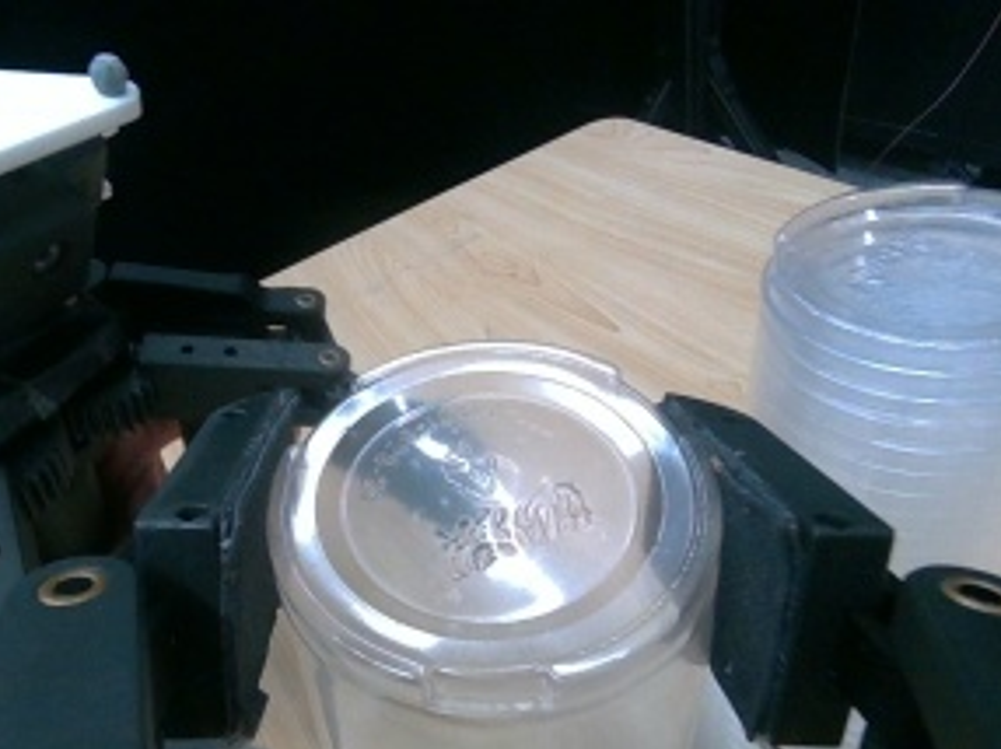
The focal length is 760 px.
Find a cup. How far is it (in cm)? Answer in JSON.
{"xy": [495, 505], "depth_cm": 7.7}
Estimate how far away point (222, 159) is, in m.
1.08
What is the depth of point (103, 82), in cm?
15.2
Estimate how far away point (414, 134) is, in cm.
123.1
